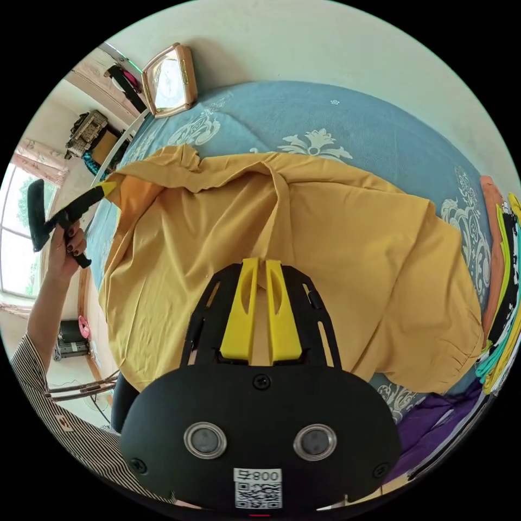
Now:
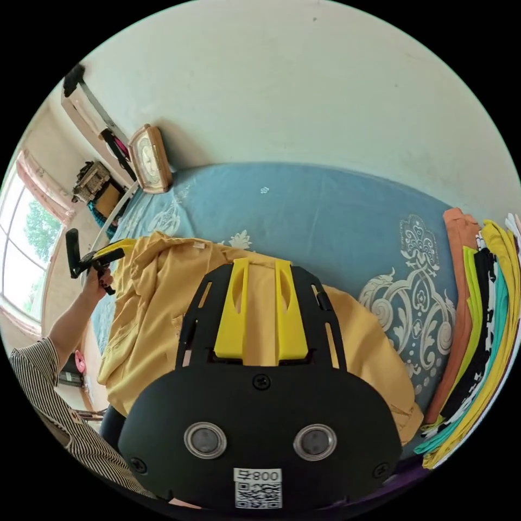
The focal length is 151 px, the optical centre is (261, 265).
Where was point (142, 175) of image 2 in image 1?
[155, 102]
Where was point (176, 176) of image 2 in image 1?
[201, 95]
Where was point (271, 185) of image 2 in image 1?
[339, 101]
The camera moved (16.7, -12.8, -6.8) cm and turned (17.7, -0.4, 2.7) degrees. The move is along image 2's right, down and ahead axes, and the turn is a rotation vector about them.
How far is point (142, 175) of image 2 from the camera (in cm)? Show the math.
In image 1: (155, 102)
Lens distortion: too large to triangulate
Depth ≈ 71.5 cm
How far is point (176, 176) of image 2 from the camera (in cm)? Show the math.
In image 1: (201, 95)
Lens distortion: too large to triangulate
Depth ≈ 70.6 cm
